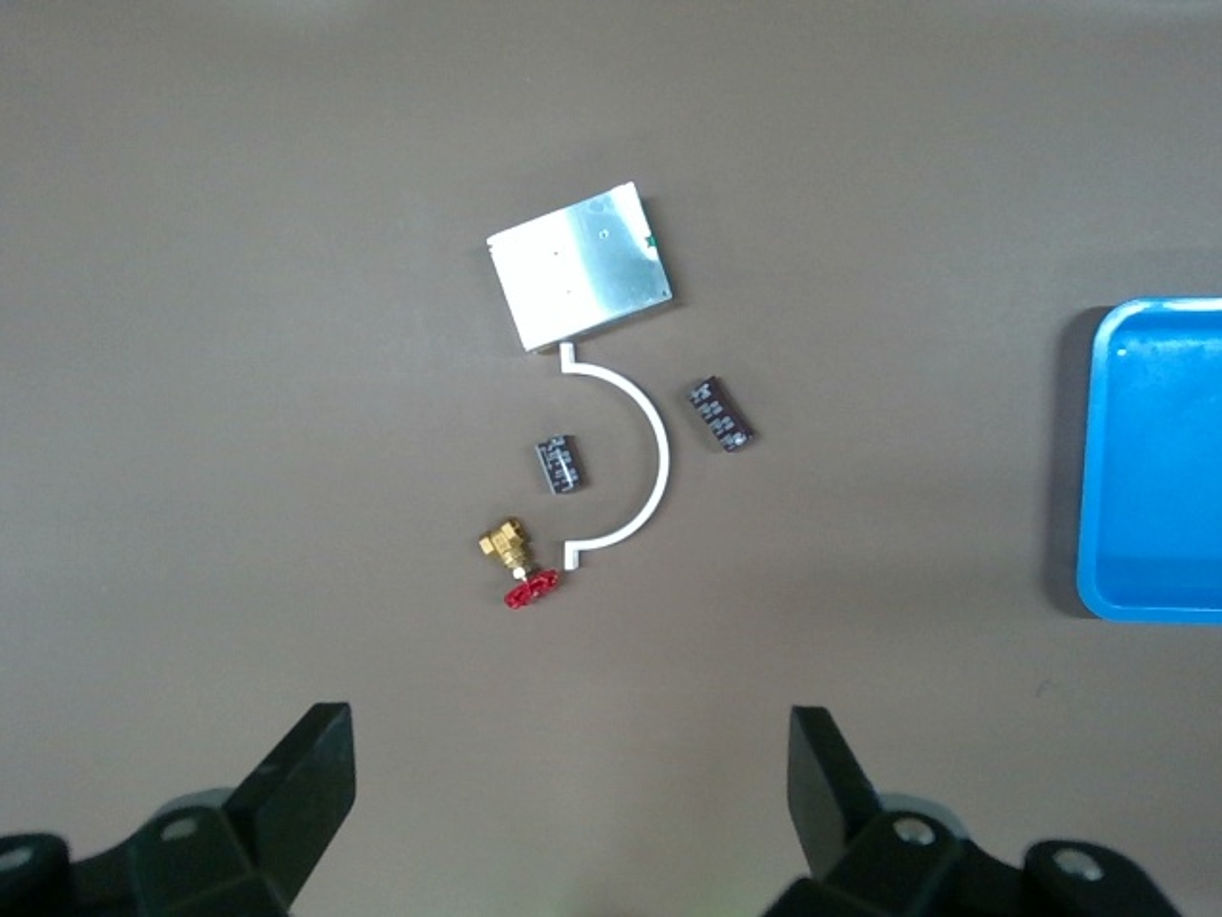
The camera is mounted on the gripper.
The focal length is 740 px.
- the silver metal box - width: 130 mm
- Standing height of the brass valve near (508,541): 22 mm
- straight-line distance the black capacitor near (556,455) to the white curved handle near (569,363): 80 mm
